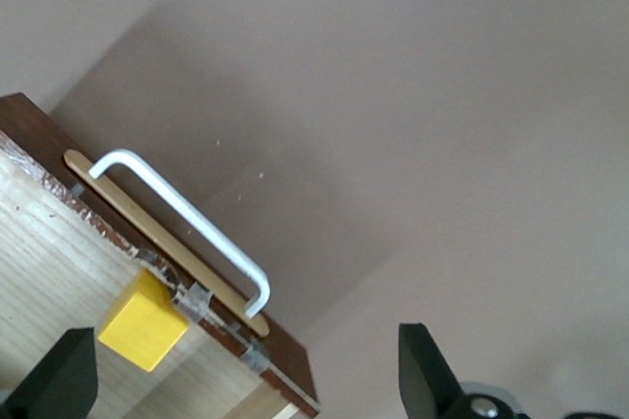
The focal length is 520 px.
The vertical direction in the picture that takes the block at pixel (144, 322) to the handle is up.
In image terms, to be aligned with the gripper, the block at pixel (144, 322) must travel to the right.
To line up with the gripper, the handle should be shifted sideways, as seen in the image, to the right.
